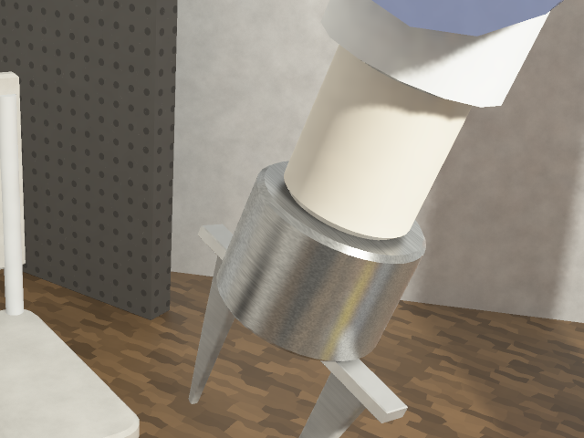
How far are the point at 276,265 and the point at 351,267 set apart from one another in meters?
0.029

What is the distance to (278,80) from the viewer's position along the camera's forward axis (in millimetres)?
2594

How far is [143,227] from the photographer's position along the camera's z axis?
2455 mm

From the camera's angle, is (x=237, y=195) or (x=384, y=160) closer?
(x=384, y=160)

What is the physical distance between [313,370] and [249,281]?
2.014 metres

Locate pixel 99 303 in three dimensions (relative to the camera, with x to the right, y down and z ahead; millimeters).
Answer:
(-527, 231, 2613)

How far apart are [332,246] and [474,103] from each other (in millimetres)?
72

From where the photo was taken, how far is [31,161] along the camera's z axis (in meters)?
2.616

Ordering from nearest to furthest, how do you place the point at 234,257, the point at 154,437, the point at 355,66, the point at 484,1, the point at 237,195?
1. the point at 484,1
2. the point at 355,66
3. the point at 234,257
4. the point at 154,437
5. the point at 237,195

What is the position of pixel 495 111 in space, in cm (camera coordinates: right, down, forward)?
(54.3, -28.5, 253.6)

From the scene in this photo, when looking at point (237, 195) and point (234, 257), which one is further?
point (237, 195)

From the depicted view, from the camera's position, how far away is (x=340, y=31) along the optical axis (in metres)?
0.330

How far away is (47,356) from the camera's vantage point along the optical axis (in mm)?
1420

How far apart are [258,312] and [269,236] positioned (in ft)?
0.101

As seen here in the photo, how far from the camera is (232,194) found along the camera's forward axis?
2729 millimetres

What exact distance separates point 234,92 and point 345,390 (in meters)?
2.291

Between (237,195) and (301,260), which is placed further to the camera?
(237,195)

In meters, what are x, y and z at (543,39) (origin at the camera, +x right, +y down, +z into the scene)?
(0.648, -0.462, 2.454)

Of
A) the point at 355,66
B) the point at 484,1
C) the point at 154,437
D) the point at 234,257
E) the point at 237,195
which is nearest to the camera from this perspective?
the point at 484,1

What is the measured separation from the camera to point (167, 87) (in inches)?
92.49

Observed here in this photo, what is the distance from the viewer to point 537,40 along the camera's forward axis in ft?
8.063

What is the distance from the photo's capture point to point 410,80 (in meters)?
0.319

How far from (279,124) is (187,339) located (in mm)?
646
